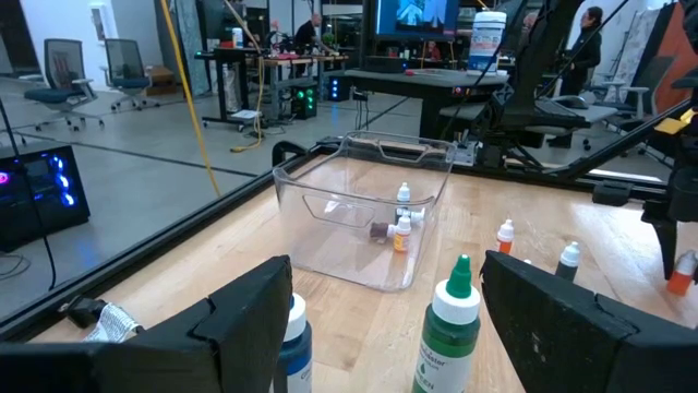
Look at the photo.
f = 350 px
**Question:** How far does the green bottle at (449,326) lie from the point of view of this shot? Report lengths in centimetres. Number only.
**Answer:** 21.1

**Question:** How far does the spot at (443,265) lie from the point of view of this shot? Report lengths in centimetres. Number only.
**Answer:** 42.0

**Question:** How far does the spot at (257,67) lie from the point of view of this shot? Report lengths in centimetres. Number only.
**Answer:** 350.5

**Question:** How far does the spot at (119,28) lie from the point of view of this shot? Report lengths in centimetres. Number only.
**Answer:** 408.8

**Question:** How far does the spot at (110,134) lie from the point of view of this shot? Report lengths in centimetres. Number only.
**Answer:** 350.2

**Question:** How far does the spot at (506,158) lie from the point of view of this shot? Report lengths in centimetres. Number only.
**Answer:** 74.9

